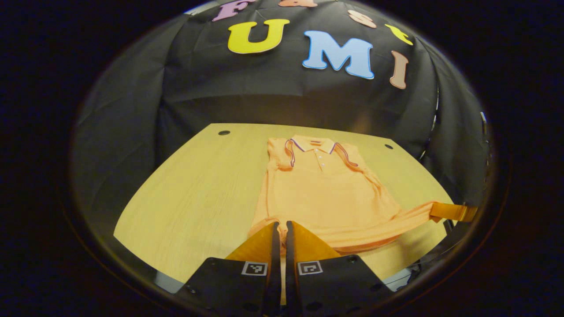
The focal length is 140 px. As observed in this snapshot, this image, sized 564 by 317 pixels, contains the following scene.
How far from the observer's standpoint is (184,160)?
41.5cm

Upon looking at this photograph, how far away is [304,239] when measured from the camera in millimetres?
105

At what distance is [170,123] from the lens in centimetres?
74.6

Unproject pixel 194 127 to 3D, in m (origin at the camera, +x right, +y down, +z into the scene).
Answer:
(-0.583, -0.267, 0.774)

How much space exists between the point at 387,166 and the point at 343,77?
543 millimetres

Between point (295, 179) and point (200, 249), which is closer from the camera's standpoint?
point (200, 249)

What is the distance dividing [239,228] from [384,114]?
37.66 inches

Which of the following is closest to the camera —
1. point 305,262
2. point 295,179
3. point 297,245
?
point 305,262

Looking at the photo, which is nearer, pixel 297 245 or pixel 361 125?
pixel 297 245

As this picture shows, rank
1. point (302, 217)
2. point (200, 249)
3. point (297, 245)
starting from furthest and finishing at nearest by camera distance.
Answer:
1. point (302, 217)
2. point (200, 249)
3. point (297, 245)

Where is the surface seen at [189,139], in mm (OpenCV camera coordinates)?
(-658, -186, 829)

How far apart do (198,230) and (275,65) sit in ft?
2.641

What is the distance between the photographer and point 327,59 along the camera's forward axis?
0.512 metres

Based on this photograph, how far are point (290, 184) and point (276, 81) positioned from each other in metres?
0.595

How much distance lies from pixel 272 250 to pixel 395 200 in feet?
1.309

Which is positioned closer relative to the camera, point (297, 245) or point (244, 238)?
point (297, 245)

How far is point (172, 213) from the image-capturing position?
231mm

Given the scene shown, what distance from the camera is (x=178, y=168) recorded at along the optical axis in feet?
1.225

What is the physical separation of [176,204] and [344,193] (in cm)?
42.3

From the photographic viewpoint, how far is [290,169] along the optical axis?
41.1 centimetres

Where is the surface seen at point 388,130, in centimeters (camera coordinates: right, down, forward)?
(70.3, -23.8, 71.9)

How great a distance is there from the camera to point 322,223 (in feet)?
0.841

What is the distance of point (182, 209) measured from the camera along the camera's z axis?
0.248m
